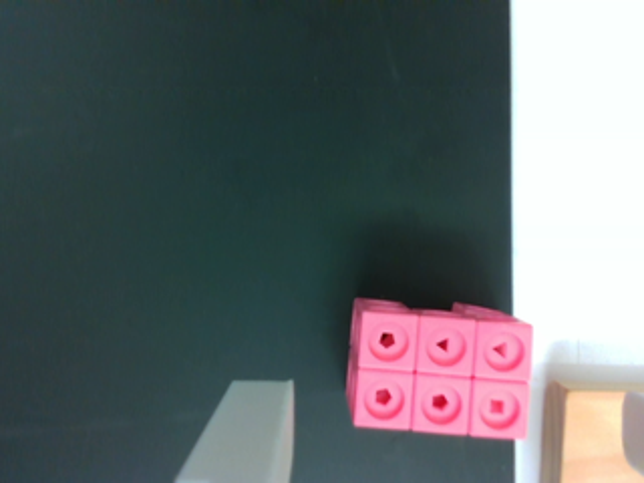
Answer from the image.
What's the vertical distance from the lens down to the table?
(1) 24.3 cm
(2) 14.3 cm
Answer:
1
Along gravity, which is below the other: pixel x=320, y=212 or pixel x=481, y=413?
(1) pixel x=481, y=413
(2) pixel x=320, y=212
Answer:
2
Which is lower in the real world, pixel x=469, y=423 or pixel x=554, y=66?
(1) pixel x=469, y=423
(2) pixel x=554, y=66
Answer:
2
